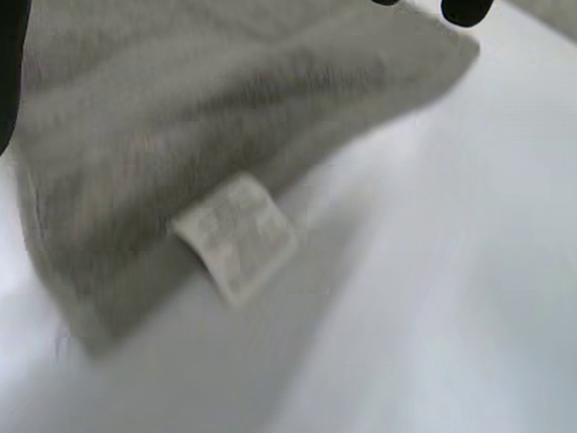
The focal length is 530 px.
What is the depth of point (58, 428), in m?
0.154
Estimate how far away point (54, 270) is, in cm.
18.4
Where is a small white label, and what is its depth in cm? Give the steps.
Location: (239, 236)
Endpoints: (209, 197), (270, 277)
Size in the image = sqrt((270 - 209)^2 + (277 - 197)^2) = 101 px
Actual size ≈ 4.1 cm
Distance from the camera = focal length * actual size / size in the image = 530 * 4.1 / 101 = 21.5 cm
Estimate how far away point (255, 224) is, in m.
0.224
